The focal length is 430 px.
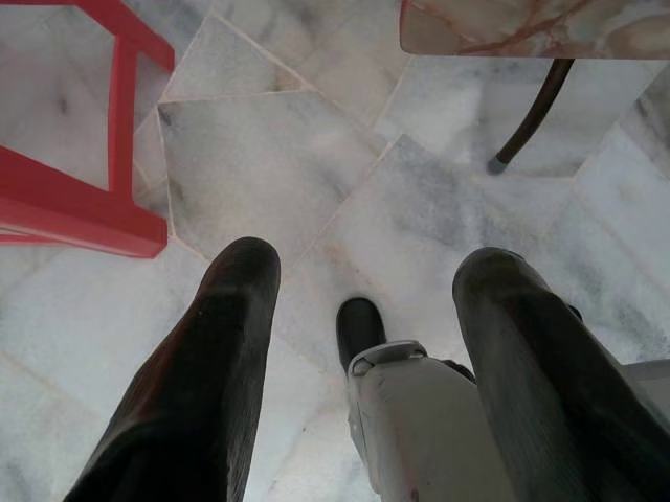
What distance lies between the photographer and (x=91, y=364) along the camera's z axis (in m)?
0.64

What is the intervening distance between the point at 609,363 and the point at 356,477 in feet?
2.14

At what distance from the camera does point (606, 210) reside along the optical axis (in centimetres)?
65.3

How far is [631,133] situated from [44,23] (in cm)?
93.2

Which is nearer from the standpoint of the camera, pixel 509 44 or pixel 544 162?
pixel 509 44

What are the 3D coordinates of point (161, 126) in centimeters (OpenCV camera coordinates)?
(-27.3, -19.5, 65.4)

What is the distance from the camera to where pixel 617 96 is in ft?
2.16

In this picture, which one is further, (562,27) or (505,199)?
(505,199)

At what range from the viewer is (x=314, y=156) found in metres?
0.65

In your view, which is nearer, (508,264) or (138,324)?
(508,264)

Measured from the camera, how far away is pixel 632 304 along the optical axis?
65.0 centimetres

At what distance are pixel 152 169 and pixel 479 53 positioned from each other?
493 mm

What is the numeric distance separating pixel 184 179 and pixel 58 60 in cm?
27.5

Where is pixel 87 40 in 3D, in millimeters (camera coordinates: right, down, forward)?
(-392, -331, 658)

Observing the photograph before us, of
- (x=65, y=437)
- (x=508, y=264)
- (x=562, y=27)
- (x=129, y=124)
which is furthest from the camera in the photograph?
(x=65, y=437)

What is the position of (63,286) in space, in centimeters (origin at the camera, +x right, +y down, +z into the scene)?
(-41.7, 5.2, 64.0)

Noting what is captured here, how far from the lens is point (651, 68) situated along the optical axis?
66.3 cm

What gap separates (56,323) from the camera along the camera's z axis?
638 millimetres

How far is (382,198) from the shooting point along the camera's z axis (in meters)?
0.65

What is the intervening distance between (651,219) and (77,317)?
0.89 meters

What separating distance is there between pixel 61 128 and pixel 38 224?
316 millimetres

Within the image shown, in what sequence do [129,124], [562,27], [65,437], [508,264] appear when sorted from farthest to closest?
[65,437], [129,124], [562,27], [508,264]

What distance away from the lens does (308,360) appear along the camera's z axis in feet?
2.10
